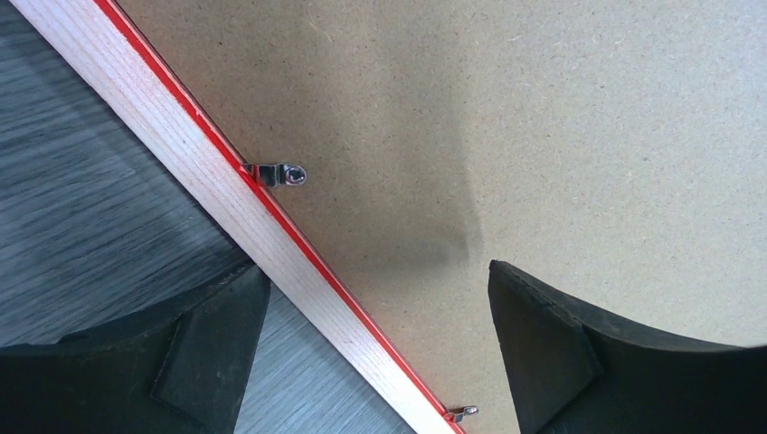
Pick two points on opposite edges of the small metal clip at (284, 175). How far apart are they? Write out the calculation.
Physical size ≈ 1.9 cm
Edges: (252, 175), (306, 175)
Size in pixels = 306 - 252 = 54 px
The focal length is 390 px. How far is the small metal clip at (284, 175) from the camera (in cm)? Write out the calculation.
Depth = focal length × physical size / size in pixels = 390 × 1.9 / 54 = 13.7 cm
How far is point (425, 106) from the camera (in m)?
0.151
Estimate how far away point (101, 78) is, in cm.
11.0
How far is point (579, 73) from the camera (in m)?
0.166
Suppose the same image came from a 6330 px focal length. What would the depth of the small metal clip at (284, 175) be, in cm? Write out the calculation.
Depth = focal length × physical size / size in pixels = 6330 × 1.9 / 54 = 222.7 cm
